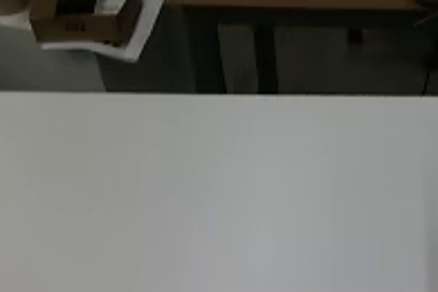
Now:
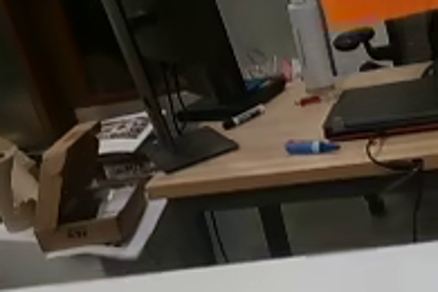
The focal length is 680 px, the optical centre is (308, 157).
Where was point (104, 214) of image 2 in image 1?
[103, 10]
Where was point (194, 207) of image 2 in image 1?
[209, 18]
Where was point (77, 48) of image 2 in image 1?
out of view
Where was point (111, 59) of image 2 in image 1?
out of view
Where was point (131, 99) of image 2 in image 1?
out of view
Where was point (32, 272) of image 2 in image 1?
[21, 59]
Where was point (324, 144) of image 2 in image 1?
out of view
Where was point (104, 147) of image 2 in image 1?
out of view
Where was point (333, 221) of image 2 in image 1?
[312, 37]
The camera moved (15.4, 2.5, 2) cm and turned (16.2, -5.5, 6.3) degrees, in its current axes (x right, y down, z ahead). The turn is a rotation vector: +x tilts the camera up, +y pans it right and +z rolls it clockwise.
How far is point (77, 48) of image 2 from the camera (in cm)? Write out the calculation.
Match in image 1: out of view, so can't triangulate
Depth by eye: about 407.2 cm
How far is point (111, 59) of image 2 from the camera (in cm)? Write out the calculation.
Match in image 1: out of view, so can't triangulate
Depth by eye: about 407.1 cm
